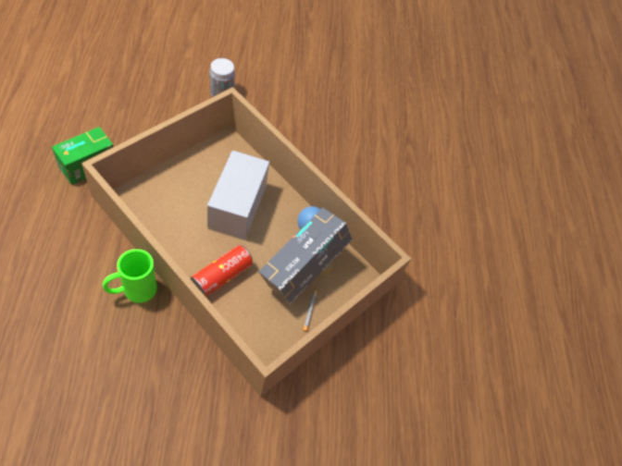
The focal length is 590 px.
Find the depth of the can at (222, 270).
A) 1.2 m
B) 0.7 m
A
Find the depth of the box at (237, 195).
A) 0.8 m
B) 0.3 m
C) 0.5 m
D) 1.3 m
D
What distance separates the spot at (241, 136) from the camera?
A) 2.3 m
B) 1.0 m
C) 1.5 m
C
